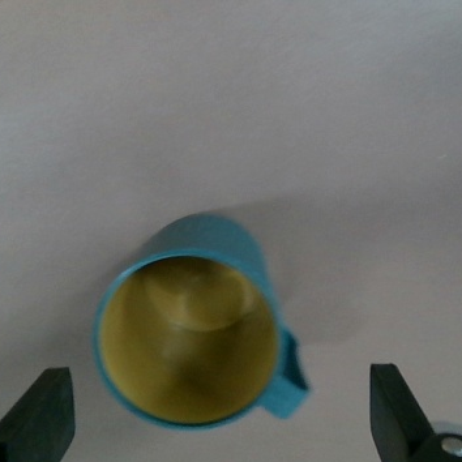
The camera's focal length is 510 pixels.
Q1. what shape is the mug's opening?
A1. The opening is round.

Q2. Estimate the distance from the camera to the cup located at <193, 325>. (Unit: centimeters) A rough figure will do.
A2. 31cm

Q3. How should I move, left or right, to get my gripper in line with the cup located at <193, 325>?
A3. left

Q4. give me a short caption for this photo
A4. Gripper above a blue mug

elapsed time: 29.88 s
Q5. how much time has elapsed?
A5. 29.88 s have elapsed.

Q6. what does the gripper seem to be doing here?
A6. It looks to be approaching a mug, probably to pick it up.

